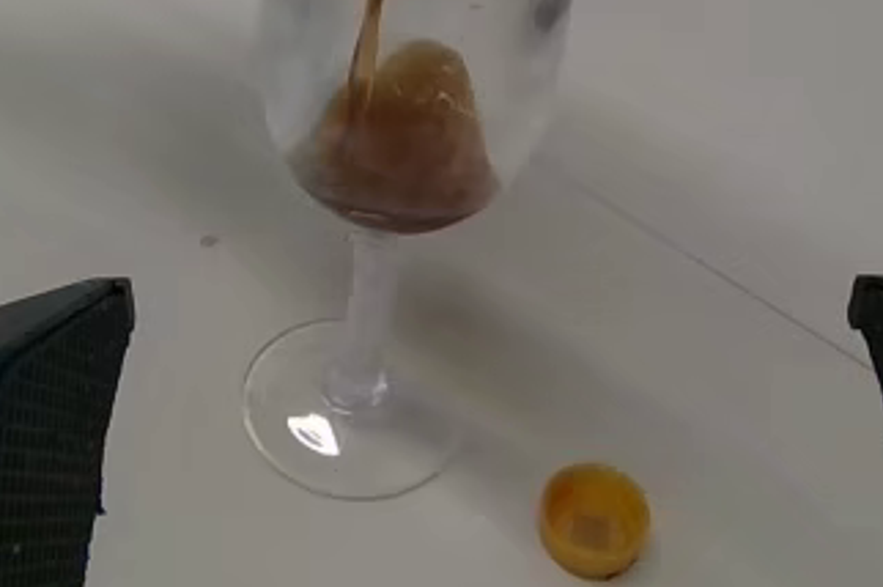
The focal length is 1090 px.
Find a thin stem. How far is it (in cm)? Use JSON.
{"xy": [357, 371], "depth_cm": 31.9}
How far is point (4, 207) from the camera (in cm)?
37.1
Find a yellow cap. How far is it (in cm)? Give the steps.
Position in the image: (596, 522)
Opposite edges: (593, 464), (593, 577)
Span in the image = 577 - 464 = 113 px
True span: about 3.0 cm
Depth = focal length * true span / span in the image = 1090 * 3.0 / 113 = 28.9 cm
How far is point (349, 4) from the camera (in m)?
0.209
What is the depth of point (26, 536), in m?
0.076
